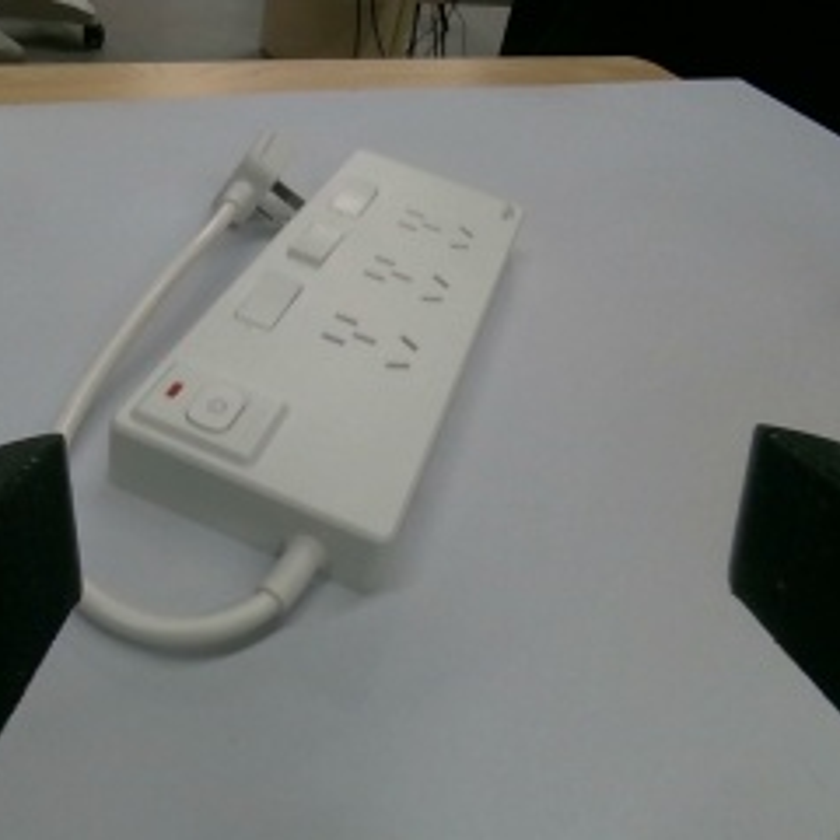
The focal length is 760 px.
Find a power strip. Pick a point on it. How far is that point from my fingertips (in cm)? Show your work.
Where the fingertips would meet: at (390, 470), depth ≈ 11.4 cm
Power strip: at (278, 428), depth ≈ 22.1 cm
Ahead = object depth − fingertip depth = 22.1 − 11.4 = 10.7 cm
Right of the fingertips ≈ -2.4 cm
Down from the fingertips ≈ -0.5 cm
Total distance = √(ahead² + right² + down²) = √(10.7² + (-2.4)² + (-0.5)²) = 11.0 cm
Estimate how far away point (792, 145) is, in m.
0.556
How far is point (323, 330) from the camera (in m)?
0.256
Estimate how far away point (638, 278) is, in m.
0.374
